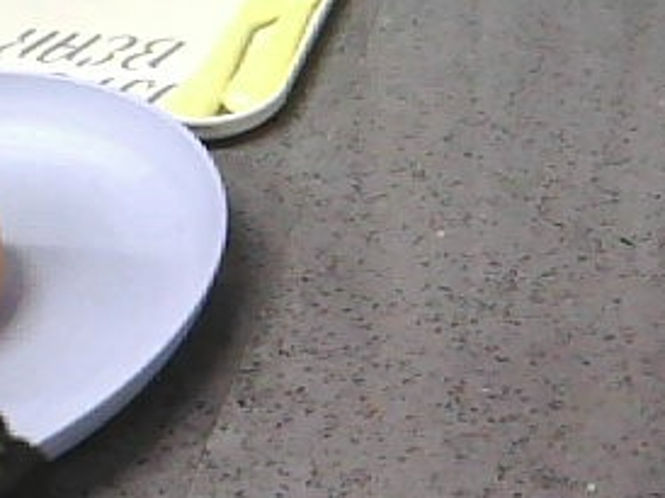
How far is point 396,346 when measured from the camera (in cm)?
39.4

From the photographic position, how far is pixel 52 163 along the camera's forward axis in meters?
0.467

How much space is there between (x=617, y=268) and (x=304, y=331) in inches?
4.44

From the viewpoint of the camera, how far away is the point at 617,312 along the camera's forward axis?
1.314 ft

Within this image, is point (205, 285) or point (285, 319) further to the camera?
point (285, 319)

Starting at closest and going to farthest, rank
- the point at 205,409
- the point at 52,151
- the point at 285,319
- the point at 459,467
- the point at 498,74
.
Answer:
the point at 459,467 → the point at 205,409 → the point at 285,319 → the point at 52,151 → the point at 498,74

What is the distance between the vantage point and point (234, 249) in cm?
43.8

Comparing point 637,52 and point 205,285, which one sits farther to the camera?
point 637,52

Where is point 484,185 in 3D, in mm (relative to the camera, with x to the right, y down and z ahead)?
(59, -24, 461)

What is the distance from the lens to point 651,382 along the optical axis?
0.375 meters

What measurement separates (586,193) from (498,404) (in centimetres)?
11.7

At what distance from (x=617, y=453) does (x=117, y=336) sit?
0.162 meters

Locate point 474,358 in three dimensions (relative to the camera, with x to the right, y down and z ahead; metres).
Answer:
(0.046, 0.035, 0.387)

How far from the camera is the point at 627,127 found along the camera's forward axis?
48.8cm

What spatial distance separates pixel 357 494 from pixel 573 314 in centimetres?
10.2

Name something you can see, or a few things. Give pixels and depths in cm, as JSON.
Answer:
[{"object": "pale yellow fork", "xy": [246, 25], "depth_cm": 55.4}, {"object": "plate", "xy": [117, 239], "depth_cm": 43.4}]

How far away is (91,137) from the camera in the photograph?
0.466 metres

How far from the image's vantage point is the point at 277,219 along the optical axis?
0.449 meters
